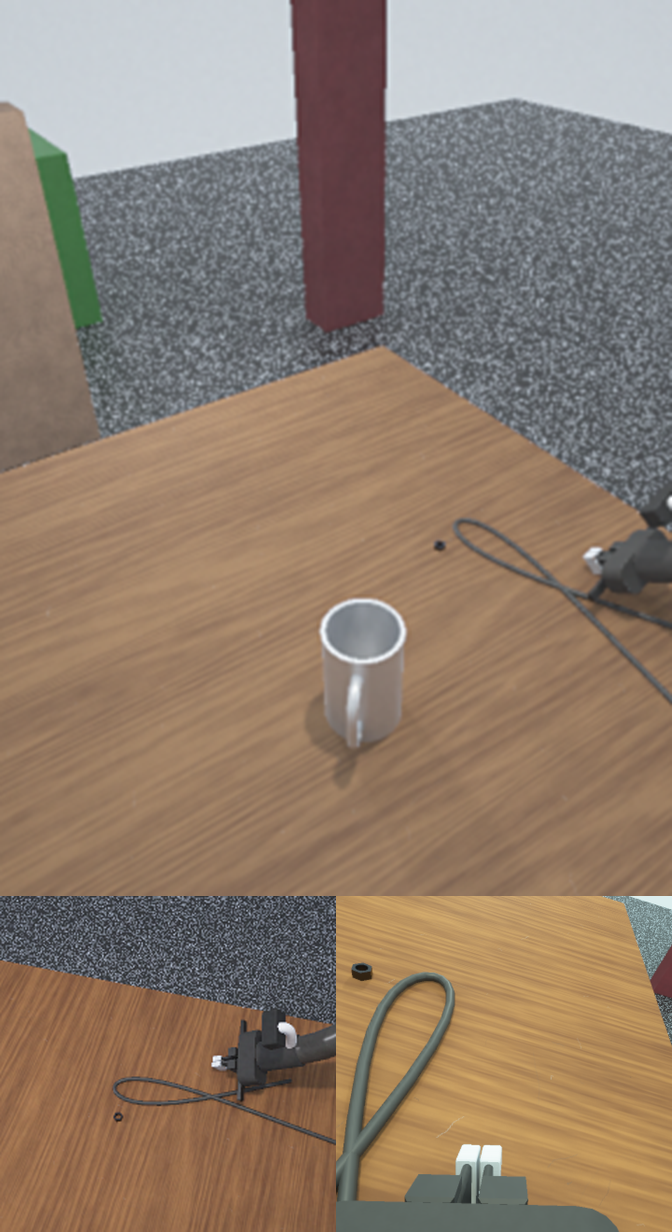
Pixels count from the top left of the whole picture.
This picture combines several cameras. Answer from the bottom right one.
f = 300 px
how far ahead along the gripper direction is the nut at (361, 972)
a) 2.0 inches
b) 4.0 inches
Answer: b) 4.0 inches
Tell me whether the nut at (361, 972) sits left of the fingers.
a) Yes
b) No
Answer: a) Yes
